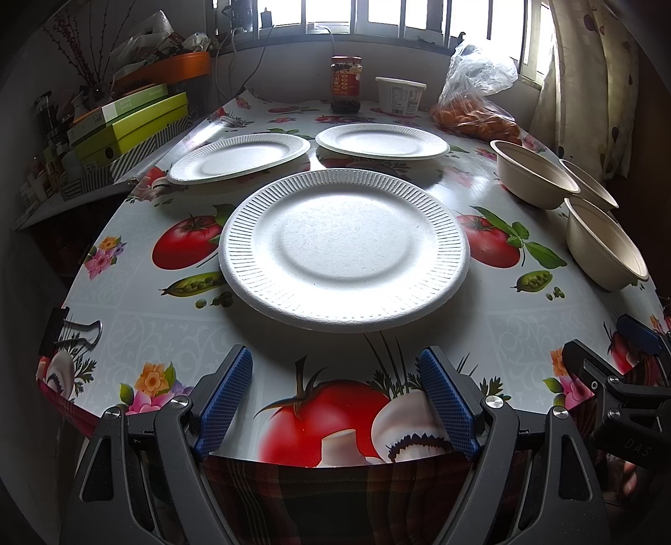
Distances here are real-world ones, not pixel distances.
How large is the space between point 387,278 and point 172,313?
0.136 metres

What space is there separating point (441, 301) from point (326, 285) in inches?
2.60

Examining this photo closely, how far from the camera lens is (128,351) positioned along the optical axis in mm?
118

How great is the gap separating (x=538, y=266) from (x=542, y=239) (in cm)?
5.5

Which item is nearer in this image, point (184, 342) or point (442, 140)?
point (184, 342)

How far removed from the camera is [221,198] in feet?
0.741

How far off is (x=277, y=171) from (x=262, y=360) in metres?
0.212

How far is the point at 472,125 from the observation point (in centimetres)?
40.0

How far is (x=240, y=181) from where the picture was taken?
0.246 m

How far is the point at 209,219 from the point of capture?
202mm

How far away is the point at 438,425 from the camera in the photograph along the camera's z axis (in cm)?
9.6

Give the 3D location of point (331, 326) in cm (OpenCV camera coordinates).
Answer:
(-0.1, 2.1, 11.9)

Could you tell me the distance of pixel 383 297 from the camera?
0.459 feet

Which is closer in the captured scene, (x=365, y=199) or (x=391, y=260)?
(x=391, y=260)

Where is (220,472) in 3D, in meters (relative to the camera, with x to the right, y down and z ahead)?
(-0.050, 0.084, 0.082)

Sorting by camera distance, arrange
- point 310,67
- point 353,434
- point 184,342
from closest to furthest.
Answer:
1. point 353,434
2. point 184,342
3. point 310,67

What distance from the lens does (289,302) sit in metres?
0.132
